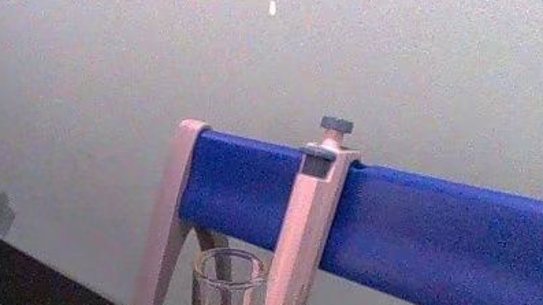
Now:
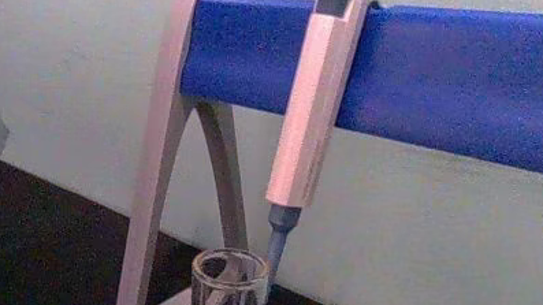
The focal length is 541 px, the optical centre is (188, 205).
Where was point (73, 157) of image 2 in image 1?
[75, 247]
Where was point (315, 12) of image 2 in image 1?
[301, 172]
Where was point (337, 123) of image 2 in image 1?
[320, 266]
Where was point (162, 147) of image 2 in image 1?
[160, 267]
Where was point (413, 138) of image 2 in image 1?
[389, 289]
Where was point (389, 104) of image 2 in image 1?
[367, 255]
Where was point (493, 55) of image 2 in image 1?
[457, 224]
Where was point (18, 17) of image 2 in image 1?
[31, 113]
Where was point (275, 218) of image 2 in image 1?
out of view
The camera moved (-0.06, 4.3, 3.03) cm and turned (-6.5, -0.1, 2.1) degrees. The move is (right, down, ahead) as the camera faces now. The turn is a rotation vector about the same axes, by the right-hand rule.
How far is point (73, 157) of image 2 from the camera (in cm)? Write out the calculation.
In image 1: (75, 247)
Lens distortion: small
Without the rotation = (75, 247) rotated by (6.5, 0.1, -2.1) degrees = (77, 190)
Shift in y = 190 - 157 = 33 px
Pixels from centre = 190 - 205 = -15 px
Depth = (focal length × move down - pixels from centre × move ahead) / shift = (541 × 4.3 - (-15) × 3.03) / 33 = (2326.3 - (-45.45)) / 33 = 2371.75 / 33 = 71.9 cm
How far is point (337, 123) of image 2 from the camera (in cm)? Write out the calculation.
In image 1: (320, 266)
Lens distortion: small
Without the rotation = (320, 266) rotated by (6.5, 0.1, -2.1) degrees = (321, 200)
Shift in y = 200 - 123 = 77 px
Pixels from centre = 200 - 205 = -5 px
Depth = (focal length × move down - pixels from centre × move ahead) / shift = (541 × 4.3 - (-5) × 3.03) / 77 = (2326.3 - (-15.15)) / 77 = 2341.45 / 77 = 30.4 cm
